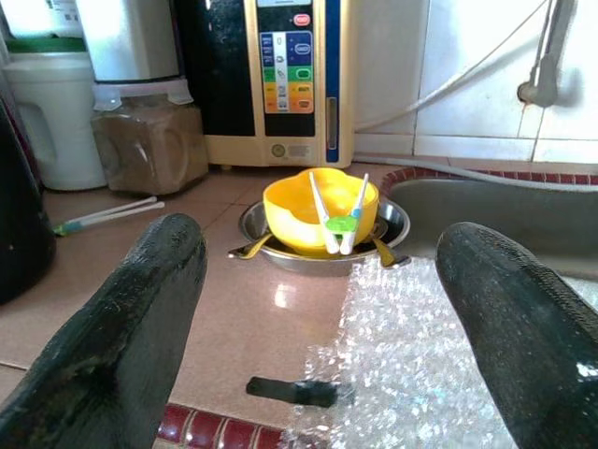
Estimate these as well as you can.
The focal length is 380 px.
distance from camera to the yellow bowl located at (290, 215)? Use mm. 315 mm
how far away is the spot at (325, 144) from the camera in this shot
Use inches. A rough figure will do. 21 in
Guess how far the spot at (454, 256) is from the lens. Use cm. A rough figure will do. 10 cm
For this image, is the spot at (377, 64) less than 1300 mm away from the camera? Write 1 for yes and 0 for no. 1
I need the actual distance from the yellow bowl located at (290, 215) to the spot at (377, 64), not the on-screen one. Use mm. 413 mm
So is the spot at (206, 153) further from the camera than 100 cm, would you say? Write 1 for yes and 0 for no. 0
